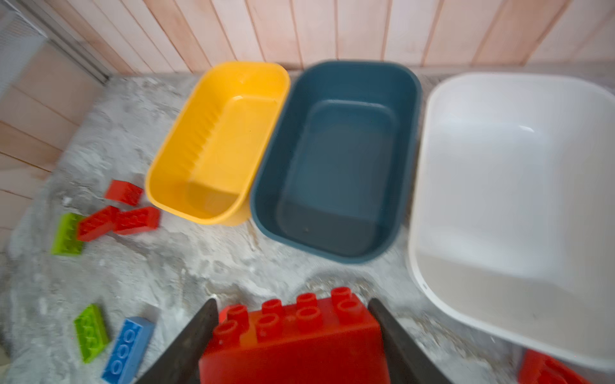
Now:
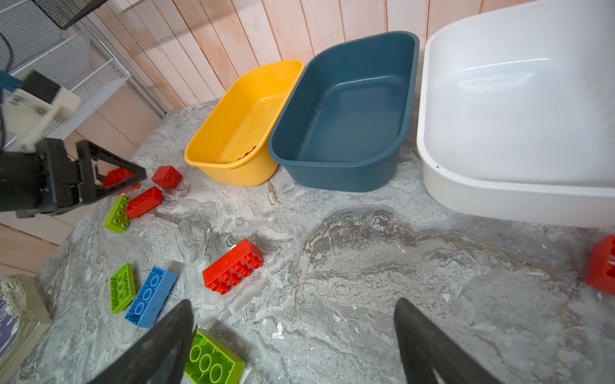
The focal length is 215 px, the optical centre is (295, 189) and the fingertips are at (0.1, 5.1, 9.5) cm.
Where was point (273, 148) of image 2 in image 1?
[256, 212]
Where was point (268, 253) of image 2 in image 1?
[251, 311]
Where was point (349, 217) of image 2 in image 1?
[331, 281]
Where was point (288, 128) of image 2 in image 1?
[271, 173]
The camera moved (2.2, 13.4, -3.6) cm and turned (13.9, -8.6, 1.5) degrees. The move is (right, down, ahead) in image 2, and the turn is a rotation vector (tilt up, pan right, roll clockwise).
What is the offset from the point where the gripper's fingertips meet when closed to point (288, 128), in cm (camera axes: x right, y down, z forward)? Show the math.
Match in image 1: (271, 173)
Lens distortion: small
With the camera's turn undone = (271, 173) rotated by (-13.9, 8.6, -1.5) degrees = (304, 226)
Disparity in y = 226 - 128 = 98 px
Pixels from centre = 226 - 189 = 37 px
Depth = (focal length * move down - pixels from centre * move ahead) / disparity = (215 * 13.4 - 37 * (-3.6)) / 98 = (2881 - (-133.2)) / 98 = 3014.2 / 98 = 30.8 cm
Right of the camera ~ -1.0 cm
Down from the camera ~ -8.1 cm
Offset = (right, down, depth) - fingertips = (-1.0, -8.1, 30.8) - (0.1, 5.1, 9.5) = (-1.1, -13.2, 21.3) cm
If I closed now, would that point be between the fingertips? no
